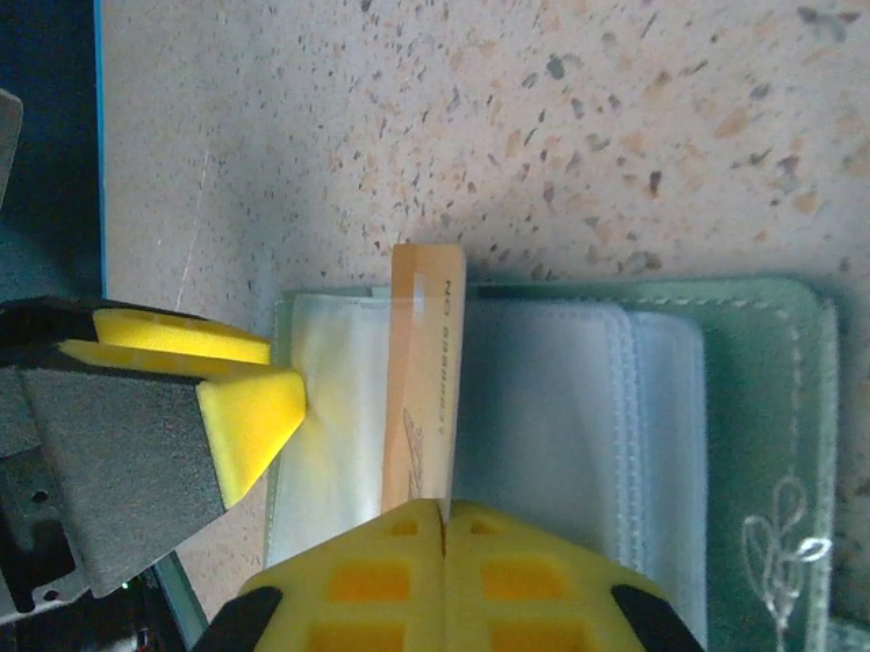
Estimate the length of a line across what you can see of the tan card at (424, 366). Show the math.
Actual size ≈ 4.3 cm
Edge pixels: (419, 498), (430, 245)
Size in the image = √((430 − 419)² + (498 − 245)²) = 253 px
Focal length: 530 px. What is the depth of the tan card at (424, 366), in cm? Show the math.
Distance = focal length × actual size / size in the image = 530 × 4.3 / 253 = 9.0 cm
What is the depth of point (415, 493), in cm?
9.1
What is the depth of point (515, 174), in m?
0.101
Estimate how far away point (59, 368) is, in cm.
11.5
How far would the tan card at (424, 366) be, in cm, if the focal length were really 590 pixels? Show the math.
Distance = focal length × actual size / size in the image = 590 × 4.3 / 253 = 10.0 cm
